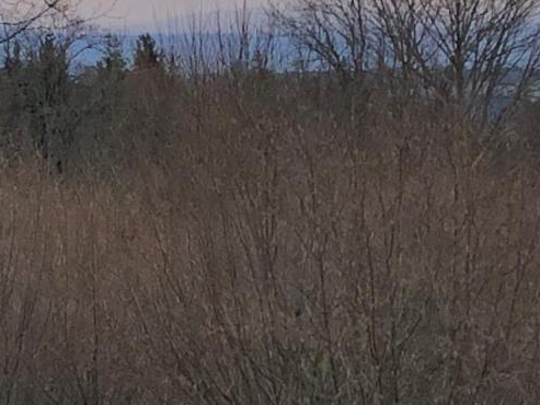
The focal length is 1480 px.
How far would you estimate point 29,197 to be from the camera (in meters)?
18.9

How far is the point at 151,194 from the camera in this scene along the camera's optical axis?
58.0ft

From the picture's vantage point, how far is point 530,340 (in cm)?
1552

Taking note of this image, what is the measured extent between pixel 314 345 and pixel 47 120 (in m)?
17.7

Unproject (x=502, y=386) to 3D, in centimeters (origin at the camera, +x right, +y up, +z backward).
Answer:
(242, -192, -1527)

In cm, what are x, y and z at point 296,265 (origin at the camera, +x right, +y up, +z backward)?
(26, -62, -1458)

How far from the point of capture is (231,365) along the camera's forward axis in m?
15.1

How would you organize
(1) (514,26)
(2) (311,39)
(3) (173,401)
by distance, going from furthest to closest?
1. (1) (514,26)
2. (2) (311,39)
3. (3) (173,401)

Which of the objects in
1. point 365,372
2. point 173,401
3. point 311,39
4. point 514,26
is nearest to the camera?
point 365,372

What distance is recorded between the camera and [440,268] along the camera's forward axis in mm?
14372

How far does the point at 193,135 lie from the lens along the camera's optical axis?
16.0 meters

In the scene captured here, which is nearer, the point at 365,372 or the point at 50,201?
the point at 365,372

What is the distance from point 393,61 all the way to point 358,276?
8823 millimetres

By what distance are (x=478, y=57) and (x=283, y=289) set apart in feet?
61.9

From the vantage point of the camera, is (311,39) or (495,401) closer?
(495,401)

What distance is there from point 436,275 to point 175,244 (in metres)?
2.97

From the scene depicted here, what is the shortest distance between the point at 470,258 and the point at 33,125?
1870 cm

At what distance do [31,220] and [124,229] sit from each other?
3.67 ft

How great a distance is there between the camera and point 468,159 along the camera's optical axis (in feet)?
49.5

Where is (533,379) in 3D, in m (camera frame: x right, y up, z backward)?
(2.84, -1.90, -15.77)

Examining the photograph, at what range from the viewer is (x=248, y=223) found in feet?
48.5

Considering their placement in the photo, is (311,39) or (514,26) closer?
(311,39)

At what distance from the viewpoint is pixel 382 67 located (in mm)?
18758
